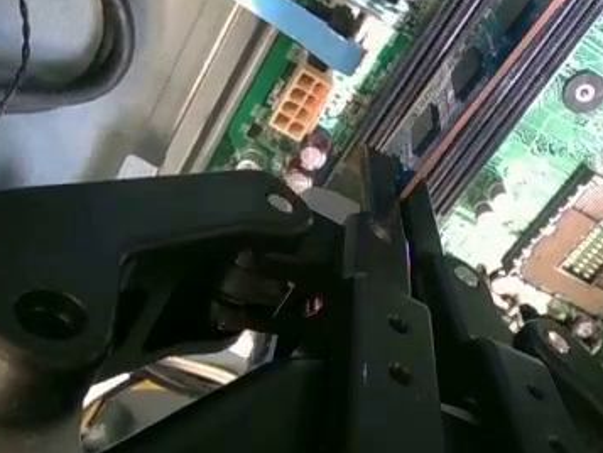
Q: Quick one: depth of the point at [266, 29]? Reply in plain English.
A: Close to 185 millimetres.
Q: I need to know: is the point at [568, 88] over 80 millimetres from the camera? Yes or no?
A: Yes
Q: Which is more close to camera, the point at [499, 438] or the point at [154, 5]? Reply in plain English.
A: The point at [499, 438], by the look of it.
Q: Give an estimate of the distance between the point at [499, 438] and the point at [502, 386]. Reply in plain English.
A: Somewhere around 8 millimetres.
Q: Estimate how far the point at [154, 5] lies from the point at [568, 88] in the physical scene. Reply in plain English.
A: Looks like 117 millimetres.
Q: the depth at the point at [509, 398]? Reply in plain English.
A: The camera is 85 millimetres from the point at [509, 398].
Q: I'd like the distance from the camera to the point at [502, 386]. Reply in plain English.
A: I'd estimate 87 millimetres.
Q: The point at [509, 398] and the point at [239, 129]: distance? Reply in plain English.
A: My estimate is 126 millimetres.
